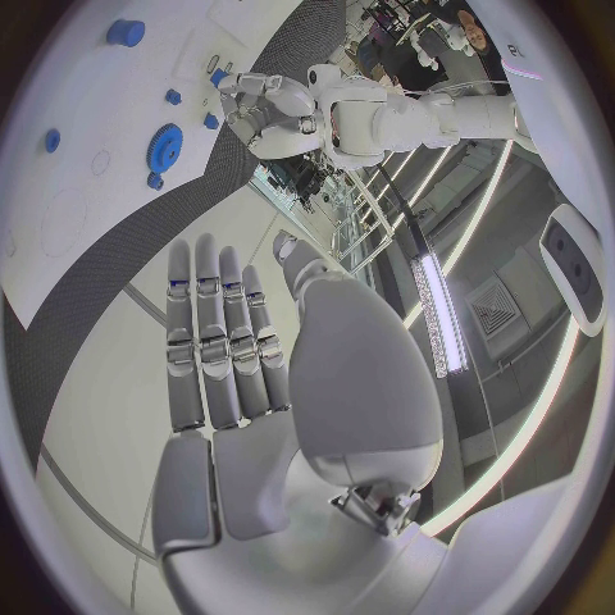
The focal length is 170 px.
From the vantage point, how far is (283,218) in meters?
1.375

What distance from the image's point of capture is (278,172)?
1.623 m

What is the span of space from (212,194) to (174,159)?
284 millimetres

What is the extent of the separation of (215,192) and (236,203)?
0.859 metres

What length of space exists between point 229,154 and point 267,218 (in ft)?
3.257

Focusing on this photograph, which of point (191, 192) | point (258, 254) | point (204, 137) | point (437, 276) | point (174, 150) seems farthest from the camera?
point (258, 254)

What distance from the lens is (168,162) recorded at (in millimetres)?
165

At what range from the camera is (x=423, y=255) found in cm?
53.8

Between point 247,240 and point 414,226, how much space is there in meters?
1.091

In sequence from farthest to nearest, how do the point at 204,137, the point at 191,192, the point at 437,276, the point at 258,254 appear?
the point at 258,254
the point at 437,276
the point at 191,192
the point at 204,137

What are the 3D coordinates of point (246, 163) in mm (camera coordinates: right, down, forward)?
(-190, -404, 504)

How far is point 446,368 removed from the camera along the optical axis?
0.409m

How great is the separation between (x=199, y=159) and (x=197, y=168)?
0.073ft

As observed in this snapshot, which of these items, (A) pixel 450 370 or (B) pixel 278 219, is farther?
(B) pixel 278 219

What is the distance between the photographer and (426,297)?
0.511m

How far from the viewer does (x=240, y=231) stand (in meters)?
1.203

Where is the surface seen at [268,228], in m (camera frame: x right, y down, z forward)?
(-0.263, -0.508, 1.315)

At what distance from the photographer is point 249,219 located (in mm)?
1239

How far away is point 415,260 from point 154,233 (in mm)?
782

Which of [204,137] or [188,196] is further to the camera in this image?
[188,196]

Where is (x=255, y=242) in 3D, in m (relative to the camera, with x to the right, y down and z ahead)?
(-0.350, -0.400, 1.263)

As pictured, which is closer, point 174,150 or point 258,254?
point 174,150

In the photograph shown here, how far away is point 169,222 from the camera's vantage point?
30.4 centimetres
